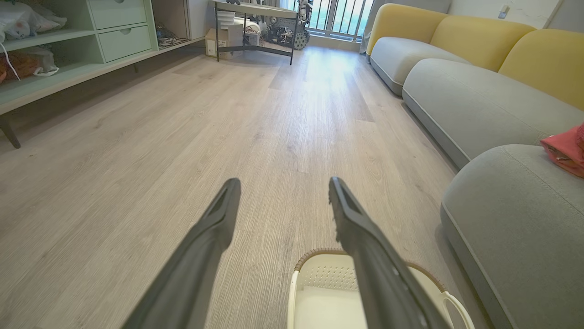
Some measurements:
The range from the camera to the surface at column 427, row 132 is 132.7 cm.
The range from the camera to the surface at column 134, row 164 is 82.2 cm.
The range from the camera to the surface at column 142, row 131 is 100.6 cm.
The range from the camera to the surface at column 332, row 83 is 191.3 cm.
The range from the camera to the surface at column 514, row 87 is 102.5 cm.
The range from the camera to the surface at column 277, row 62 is 226.3 cm.
